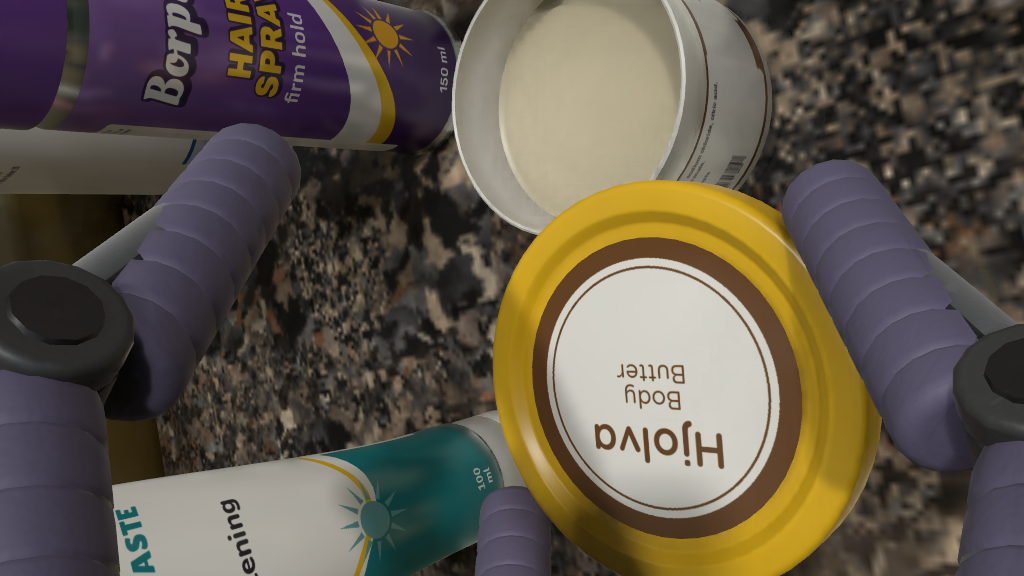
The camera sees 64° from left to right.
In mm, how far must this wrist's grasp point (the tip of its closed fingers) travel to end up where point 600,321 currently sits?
20

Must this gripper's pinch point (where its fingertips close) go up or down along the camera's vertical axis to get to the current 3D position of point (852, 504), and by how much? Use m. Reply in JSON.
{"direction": "down", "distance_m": 0.026}

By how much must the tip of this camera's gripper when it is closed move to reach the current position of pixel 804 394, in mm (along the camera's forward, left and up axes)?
(-7, -41, -9)

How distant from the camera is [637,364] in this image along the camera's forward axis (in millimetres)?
141

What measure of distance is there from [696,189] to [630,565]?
6.6cm

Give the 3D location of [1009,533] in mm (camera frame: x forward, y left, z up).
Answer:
(66, -40, -20)

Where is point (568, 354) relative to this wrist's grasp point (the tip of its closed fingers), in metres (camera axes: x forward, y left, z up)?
(0.020, -0.007, -0.005)

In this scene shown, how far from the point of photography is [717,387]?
131mm

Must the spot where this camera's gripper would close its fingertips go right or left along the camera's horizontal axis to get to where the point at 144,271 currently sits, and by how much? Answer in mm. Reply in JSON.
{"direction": "left", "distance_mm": 41}

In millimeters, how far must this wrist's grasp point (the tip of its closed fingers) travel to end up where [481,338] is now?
140

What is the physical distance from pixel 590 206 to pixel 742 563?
0.207 feet

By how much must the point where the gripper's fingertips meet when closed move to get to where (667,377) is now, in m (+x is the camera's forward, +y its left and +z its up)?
(0.007, -0.023, -0.008)

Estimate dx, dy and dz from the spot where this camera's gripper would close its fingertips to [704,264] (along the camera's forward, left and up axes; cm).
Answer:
(0.1, -2.8, 1.1)

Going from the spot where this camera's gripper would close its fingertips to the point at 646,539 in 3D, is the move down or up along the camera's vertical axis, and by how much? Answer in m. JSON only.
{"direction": "down", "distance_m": 0.036}

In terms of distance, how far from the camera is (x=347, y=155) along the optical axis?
0.30 metres

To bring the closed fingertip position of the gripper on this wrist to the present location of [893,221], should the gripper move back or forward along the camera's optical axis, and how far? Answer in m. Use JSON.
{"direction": "back", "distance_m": 0.028}

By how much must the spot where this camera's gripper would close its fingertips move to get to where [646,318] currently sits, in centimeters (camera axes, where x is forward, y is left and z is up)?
(0.9, -2.0, 0.2)

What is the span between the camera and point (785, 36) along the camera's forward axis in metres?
0.20

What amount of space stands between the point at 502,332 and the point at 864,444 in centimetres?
6.7

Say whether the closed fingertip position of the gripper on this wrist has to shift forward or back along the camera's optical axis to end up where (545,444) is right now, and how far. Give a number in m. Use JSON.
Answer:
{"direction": "forward", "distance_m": 0.025}
